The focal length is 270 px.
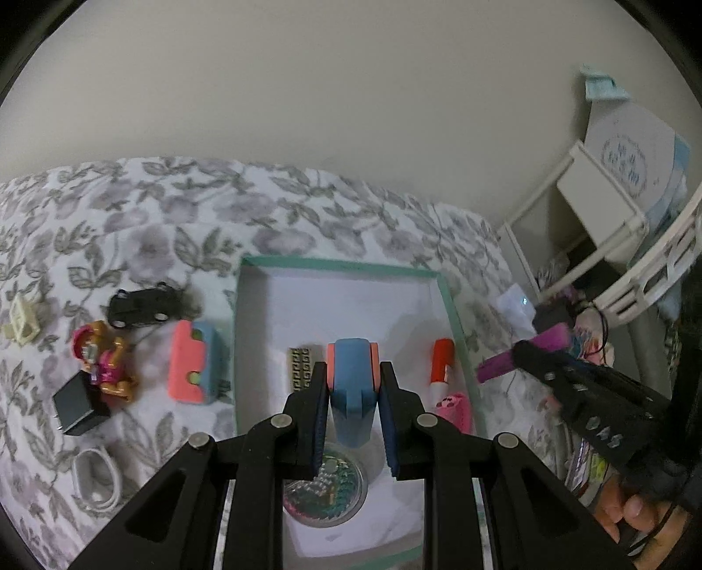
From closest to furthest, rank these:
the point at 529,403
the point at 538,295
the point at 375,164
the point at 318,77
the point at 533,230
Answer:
the point at 318,77
the point at 529,403
the point at 375,164
the point at 538,295
the point at 533,230

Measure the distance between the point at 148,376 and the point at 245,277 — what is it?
0.438ft

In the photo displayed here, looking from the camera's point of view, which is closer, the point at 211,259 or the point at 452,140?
the point at 211,259

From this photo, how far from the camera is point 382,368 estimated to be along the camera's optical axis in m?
0.110

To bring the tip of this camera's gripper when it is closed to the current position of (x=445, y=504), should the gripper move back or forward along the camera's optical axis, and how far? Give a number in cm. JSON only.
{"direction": "back", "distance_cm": 8.5}

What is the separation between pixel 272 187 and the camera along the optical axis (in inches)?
12.99

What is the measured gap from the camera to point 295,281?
27.1 cm

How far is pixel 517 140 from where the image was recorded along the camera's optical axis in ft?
1.157

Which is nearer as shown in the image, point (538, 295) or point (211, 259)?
point (211, 259)

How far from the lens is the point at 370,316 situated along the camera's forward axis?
0.924 feet

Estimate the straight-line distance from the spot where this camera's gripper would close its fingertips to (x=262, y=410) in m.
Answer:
0.115

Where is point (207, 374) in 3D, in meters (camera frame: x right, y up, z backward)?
(-0.112, -0.057, -0.186)

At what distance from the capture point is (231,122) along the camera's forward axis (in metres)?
0.296

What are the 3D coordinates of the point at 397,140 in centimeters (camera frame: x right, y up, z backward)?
(7.4, 24.9, -35.8)

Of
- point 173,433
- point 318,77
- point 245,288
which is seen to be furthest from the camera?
point 318,77

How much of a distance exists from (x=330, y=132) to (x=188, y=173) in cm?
21.2

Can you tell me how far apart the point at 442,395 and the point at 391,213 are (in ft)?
0.875

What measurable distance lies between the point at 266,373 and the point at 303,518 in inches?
4.91

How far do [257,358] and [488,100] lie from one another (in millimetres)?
478

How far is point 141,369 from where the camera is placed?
178 millimetres

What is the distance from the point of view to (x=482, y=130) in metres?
0.342

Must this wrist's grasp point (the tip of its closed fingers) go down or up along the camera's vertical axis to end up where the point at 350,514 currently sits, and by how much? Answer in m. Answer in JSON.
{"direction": "down", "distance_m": 0.125}

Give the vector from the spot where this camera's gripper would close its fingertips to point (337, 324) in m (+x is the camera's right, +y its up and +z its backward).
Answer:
(-0.012, 0.013, -0.134)

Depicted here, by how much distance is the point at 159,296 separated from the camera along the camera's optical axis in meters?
0.195

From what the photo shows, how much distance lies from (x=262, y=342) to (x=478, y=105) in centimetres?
45.0

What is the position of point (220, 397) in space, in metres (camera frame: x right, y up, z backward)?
(-0.107, -0.080, -0.197)

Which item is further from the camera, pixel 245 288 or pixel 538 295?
pixel 538 295
